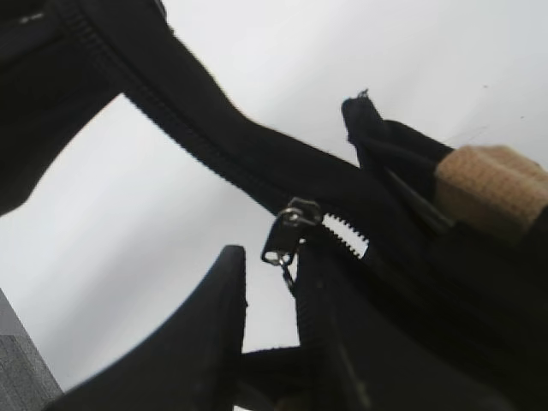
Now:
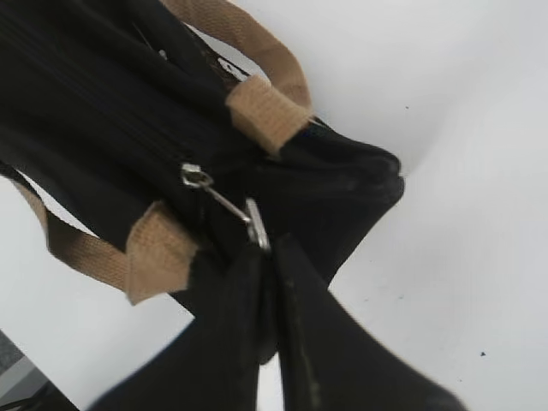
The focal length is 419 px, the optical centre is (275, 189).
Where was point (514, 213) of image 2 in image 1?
out of view
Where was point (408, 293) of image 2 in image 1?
out of view
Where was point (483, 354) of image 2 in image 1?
out of view
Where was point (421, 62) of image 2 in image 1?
out of view
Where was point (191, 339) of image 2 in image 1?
on the gripper
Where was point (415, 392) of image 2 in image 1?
on the gripper
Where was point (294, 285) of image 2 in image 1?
on the gripper
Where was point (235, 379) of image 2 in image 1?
on the gripper
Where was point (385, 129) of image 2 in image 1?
out of view
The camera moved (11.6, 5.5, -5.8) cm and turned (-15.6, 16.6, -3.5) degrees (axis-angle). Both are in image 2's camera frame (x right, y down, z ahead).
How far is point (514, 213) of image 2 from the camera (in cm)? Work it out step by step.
In image 1: out of view, so can't triangulate
Depth by eye ~ 30.1 cm
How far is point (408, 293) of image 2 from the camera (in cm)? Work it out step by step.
In image 1: out of view, so can't triangulate
Depth by eye ~ 31.0 cm
